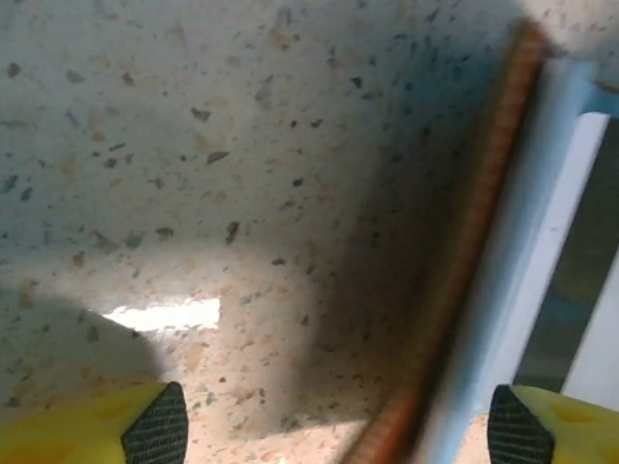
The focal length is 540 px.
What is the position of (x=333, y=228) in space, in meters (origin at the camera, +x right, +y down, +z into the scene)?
(0.005, -0.001, 0.109)

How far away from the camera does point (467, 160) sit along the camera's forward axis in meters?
0.125

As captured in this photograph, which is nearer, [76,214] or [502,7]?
[76,214]

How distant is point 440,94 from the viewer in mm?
112

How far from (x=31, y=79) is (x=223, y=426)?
0.246ft

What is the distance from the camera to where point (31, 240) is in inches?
3.01

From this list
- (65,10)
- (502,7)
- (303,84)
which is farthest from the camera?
(502,7)

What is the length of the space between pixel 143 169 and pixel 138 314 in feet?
0.082

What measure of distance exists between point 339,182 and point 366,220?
12 mm

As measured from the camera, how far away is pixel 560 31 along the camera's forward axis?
0.421 ft

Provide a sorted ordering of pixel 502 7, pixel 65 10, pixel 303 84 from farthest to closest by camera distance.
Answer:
pixel 502 7 → pixel 303 84 → pixel 65 10

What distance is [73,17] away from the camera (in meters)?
0.069

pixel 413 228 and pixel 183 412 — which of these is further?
pixel 413 228

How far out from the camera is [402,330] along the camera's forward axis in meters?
0.135

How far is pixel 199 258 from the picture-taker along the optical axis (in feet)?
0.307

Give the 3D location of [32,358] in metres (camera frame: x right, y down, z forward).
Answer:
(-0.042, 0.019, 0.083)

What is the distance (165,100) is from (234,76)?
1.2 cm

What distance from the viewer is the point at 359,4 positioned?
93 mm

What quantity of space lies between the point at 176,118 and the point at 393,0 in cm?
4.6

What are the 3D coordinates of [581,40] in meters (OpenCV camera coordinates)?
(0.071, -0.050, 0.135)

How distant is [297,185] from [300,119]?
0.012m

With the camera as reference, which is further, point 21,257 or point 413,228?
point 413,228

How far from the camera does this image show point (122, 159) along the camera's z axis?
0.080 m
